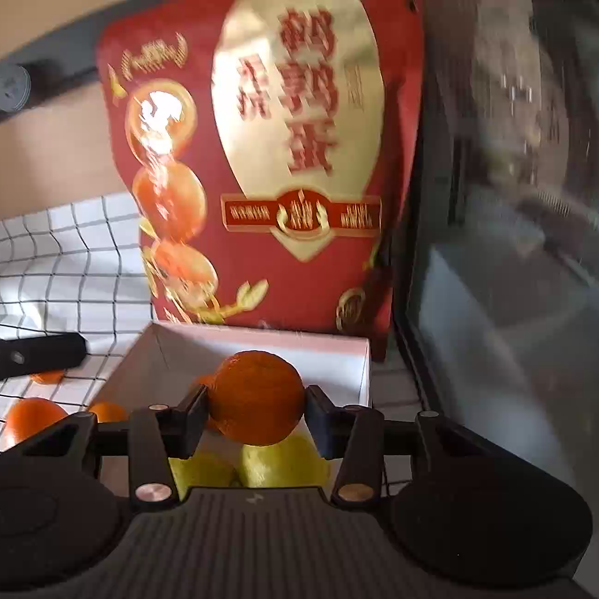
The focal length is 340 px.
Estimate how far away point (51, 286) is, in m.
0.389
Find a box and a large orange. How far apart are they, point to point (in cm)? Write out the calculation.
Box: pixel (170, 354), depth ≈ 31.5 cm
Large orange: pixel (257, 391), depth ≈ 11.9 cm
Offset in the image plane ≈ 8.1 cm
Depth offset = 31.5 - 11.9 = 19.6 cm
Straight-line distance = sqrt(offset in the image plane^2 + depth offset^2) = sqrt(8.1^2 + 19.6^2) = 21.2 cm
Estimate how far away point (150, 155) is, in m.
0.255
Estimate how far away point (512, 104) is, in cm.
15.7
